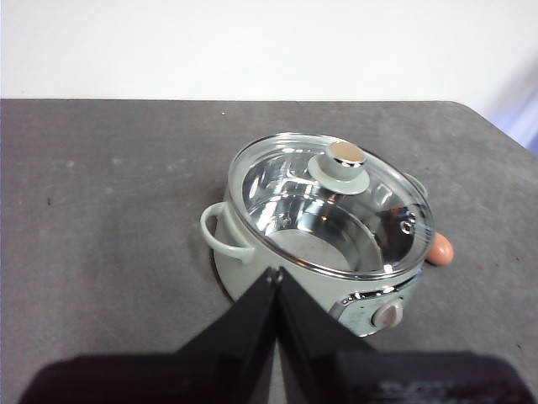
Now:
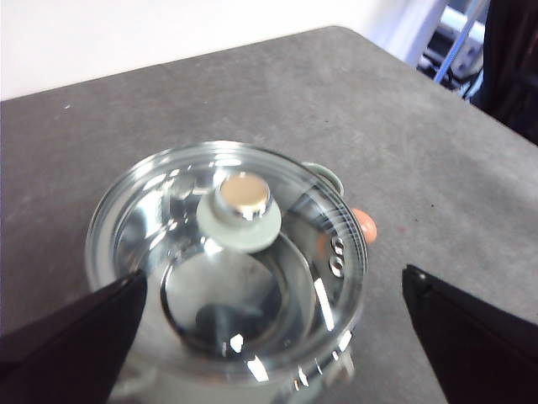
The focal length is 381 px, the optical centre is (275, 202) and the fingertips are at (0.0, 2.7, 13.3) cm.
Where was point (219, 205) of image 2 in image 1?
[326, 156]
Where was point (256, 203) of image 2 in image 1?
[354, 161]
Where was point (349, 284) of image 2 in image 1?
[414, 250]
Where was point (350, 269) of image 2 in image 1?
[417, 238]
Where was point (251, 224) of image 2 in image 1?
[346, 175]
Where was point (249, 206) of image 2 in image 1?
[348, 161]
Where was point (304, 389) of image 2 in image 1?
[358, 304]
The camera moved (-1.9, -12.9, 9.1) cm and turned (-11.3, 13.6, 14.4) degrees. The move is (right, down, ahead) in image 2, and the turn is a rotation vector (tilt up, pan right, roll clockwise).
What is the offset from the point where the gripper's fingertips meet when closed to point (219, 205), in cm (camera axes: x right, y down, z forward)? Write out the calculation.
Same point in image 1: (326, 156)
Lens distortion: small
With the camera's turn undone = (326, 156) rotated by (11.3, -13.6, -14.4) degrees = (213, 77)
Disparity in y = 77 - 205 = -128 px
Pixels from centre = 77 - 202 = -125 px
Depth = (focal length * move down - pixels from centre * move ahead) / disparity = (381 * (-12.9) - (-125) * 9.1) / (-128) = (-4914.9 - (-1137.5)) / (-128) = -3777.4 / (-128) = 29.5 cm
Right of the camera = (x - centre x) * depth / focal length = (219 - 275) * 29.5 / 381 = -4.3 cm
Down from the camera = (y - centre y) * depth / focal length = (205 - 202) * 29.5 / 381 = 0.2 cm
From the fingertips = (right, down, depth) - fingertips = (-4.3, 0.2, 29.5) - (0.0, 2.7, 13.3) = (-4.3, -2.5, 16.2) cm
Between the fingers? no
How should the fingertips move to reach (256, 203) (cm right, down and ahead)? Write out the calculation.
Same point in image 1: (354, 161)
Lens distortion: small
With the camera's turn undone = (354, 161) rotated by (11.3, -13.6, -14.4) degrees = (242, 76)
Disparity in y = 76 - 203 = -127 px
Pixels from centre = 76 - 202 = -126 px
Depth = (focal length * move down - pixels from centre * move ahead) / disparity = (381 * (-12.9) - (-126) * 9.1) / (-127) = (-4914.9 - (-1146.6)) / (-127) = -3768.3 / (-127) = 29.7 cm
Right of the camera = (x - centre x) * depth / focal length = (256 - 275) * 29.7 / 381 = -1.5 cm
Down from the camera = (y - centre y) * depth / focal length = (203 - 202) * 29.7 / 381 = 0.1 cm
From the fingertips = (right, down, depth) - fingertips = (-1.5, 0.1, 29.7) - (0.0, 2.7, 13.3) = (-1.5, -2.6, 16.4) cm
Between the fingers? no
